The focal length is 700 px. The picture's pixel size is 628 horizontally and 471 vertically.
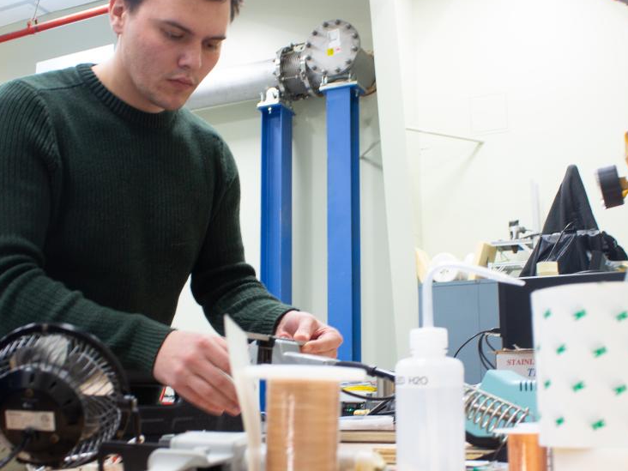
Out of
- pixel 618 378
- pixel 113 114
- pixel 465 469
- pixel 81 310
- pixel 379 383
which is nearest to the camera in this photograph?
pixel 618 378

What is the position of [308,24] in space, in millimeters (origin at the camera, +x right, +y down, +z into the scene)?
(-33, -1206, 4059)

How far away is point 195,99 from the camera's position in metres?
3.87

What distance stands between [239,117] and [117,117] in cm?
291

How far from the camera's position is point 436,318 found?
2676mm

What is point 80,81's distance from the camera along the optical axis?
1287mm

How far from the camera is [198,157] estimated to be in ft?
4.64

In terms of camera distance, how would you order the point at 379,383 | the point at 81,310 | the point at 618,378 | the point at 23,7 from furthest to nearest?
the point at 23,7, the point at 379,383, the point at 81,310, the point at 618,378

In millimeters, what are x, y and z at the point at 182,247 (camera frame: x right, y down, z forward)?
(-250, 23, 1329)

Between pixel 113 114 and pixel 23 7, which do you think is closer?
pixel 113 114

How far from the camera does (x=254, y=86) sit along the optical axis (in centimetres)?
380

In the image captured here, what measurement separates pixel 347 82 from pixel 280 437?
10.5 feet

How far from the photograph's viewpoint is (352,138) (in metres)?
3.72

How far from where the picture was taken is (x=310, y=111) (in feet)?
13.1

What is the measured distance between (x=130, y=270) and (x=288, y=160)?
2.66 meters

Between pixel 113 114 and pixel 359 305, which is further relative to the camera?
pixel 359 305

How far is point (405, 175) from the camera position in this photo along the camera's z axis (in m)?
3.39

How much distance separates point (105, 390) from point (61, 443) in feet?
0.18

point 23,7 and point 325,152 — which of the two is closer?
point 325,152

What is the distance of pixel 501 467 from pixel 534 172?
9.48 ft

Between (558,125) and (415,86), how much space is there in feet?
2.55

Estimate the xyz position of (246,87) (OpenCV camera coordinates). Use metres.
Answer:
(-0.37, -0.80, 3.83)

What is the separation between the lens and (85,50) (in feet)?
15.1
